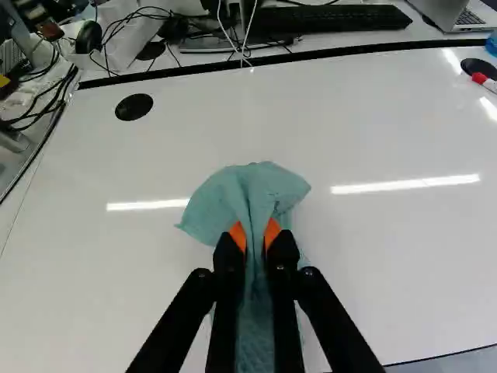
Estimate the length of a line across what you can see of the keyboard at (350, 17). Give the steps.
Actual size ≈ 41.5 cm
Endpoints: (253, 22), (405, 15)
Apparent size = √((405 - 253)² + (22 - 15)²) = 152 px
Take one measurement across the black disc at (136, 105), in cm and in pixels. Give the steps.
Actual size ≈ 8.8 cm
Endpoints: (117, 115), (151, 98)
Apparent size = √((151 - 117)² + (115 - 98)²) = 38 px
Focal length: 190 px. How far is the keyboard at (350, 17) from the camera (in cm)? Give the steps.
Distance from the camera = focal length × actual size / apparent size = 190 × 41.5 / 152 = 51.9 cm
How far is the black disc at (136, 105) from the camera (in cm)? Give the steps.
Distance from the camera = focal length × actual size / apparent size = 190 × 8.8 / 38 = 44.0 cm
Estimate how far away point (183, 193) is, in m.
0.320
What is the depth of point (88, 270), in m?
0.266
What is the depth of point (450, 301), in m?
0.230
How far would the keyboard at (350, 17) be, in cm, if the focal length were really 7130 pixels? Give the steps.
Distance from the camera = focal length × actual size / apparent size = 7130 × 41.5 / 152 = 1946.7 cm
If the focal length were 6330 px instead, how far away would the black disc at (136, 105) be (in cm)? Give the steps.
Distance from the camera = focal length × actual size / apparent size = 6330 × 8.8 / 38 = 1465.9 cm
